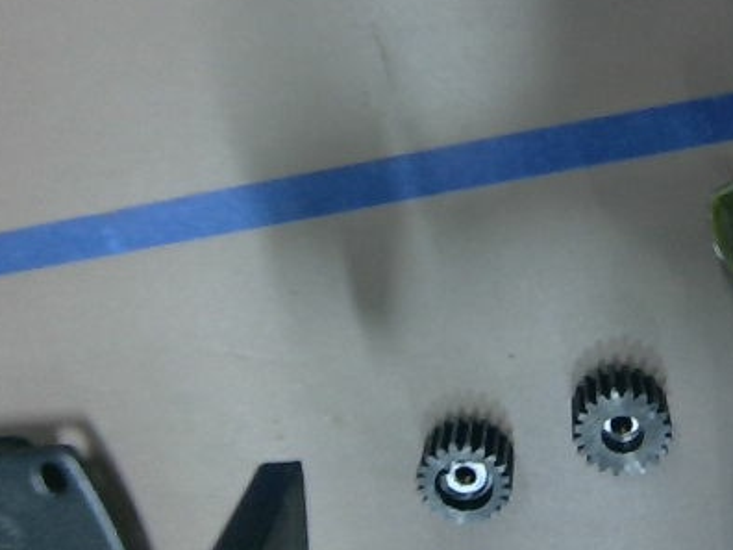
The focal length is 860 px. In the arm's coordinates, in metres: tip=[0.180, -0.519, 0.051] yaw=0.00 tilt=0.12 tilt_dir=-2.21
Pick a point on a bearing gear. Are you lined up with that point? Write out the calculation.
Bearing gear: pixel (621, 404)
Where the gripper would land: (562, 390)
Offset right in the picture ≈ 0.012 m
Offset up in the picture ≈ 0.000 m
Picture right, in the arm's axes = (cos(yaw), sin(yaw)) = (cos(0.00), sin(0.00)) = (1.000, 0.000)
Picture up, in the arm's axes = (-sin(yaw), cos(yaw)) = (0.000, 1.000)
Move = offset right × picture right + offset up × picture up = 0.012 × (1.000, 0.000) + 0.000 × (0.000, 1.000) = (0.012, 0.000) m
Goal = tip + move = (0.180, -0.519) + (0.012, 0.000) = (0.192, -0.519) m
Length of the move = √(0.012² + 0.000²) = 0.012 m
Lined up (within 0.02 m)? 0.012 < 0.02, so yes
